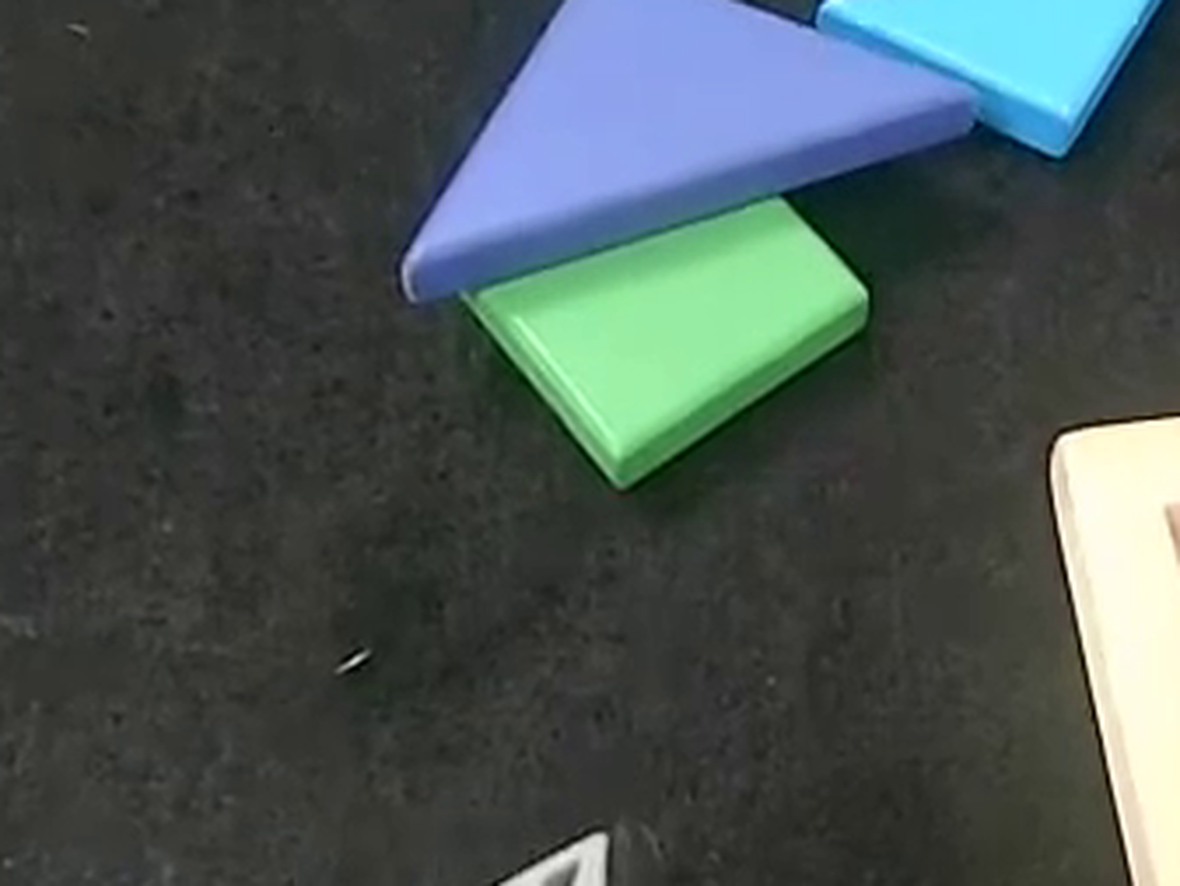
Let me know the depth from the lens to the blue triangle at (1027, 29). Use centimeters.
18.5 cm

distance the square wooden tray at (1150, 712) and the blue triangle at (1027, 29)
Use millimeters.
81 mm

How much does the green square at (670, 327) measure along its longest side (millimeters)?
35 mm

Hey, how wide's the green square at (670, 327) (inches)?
0.9 in

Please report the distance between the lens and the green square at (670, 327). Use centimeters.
17.3 cm

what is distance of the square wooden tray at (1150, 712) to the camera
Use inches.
6.4 in

